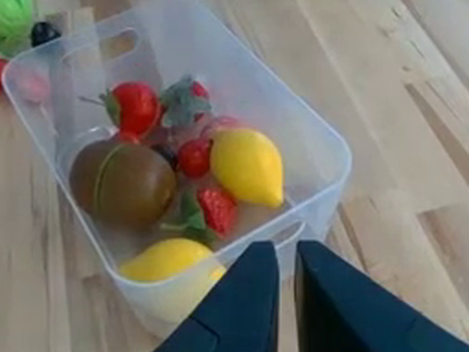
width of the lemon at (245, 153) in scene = 4 centimetres
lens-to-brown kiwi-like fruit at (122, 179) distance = 35 centimetres
